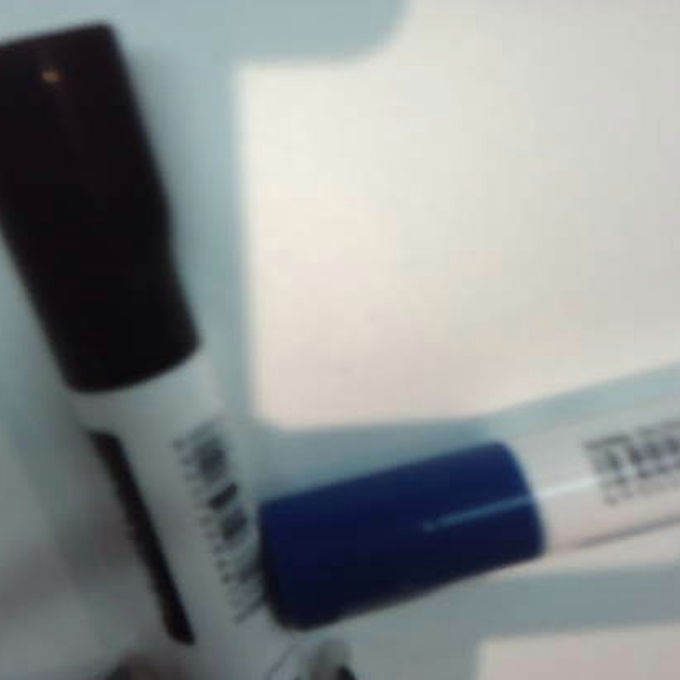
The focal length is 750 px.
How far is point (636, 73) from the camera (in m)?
0.084
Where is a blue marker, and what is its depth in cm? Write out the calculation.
Pixel: (366, 542)
Opposite edges: (533, 437), (563, 549)
Apparent size = √((563 - 533)² + (549 - 437)²) = 116 px
Physical size ≈ 1.3 cm
Distance = focal length · physical size / apparent size = 750 · 1.3 / 116 = 8.4 cm
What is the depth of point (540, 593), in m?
0.110
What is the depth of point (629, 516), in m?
0.086
